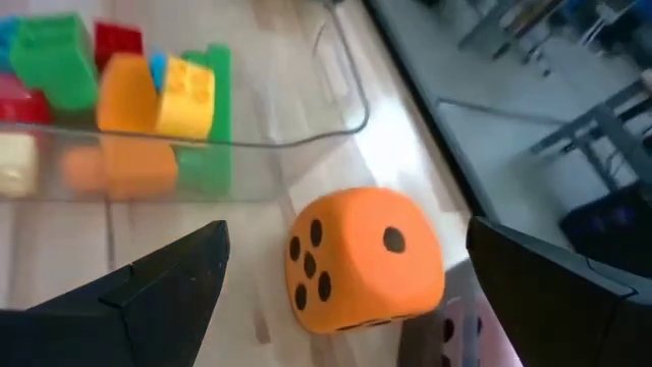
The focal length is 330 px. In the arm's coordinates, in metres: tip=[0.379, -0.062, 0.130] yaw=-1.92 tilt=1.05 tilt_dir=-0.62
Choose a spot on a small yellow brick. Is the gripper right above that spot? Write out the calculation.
Small yellow brick: at (23, 169)
Going straight down, the gripper lands at: (243, 332)
Gap right in the picture ≈ -0.137 m
Gap up in the picture ≈ 0.058 m
Picture right, in the arm's axes = (cos(yaw), sin(yaw)) = (cos(-1.92), sin(-1.92)) = (-0.342, -0.940)
Picture up, in the arm's axes = (-sin(yaw), cos(yaw)) = (0.940, -0.342)
Move = gap right × picture right + gap up × picture up = -0.137 × (-0.342, -0.940) + 0.058 × (0.940, -0.342) = (0.101, 0.109) m
Goal = tip + move = (0.379, -0.062) + (0.101, 0.109) = (0.480, 0.047) m
Distance to move = √(0.101² + 0.109²) = 0.149 m
Lined up (within 0.02 m)? 0.149 ≥ 0.02, so no
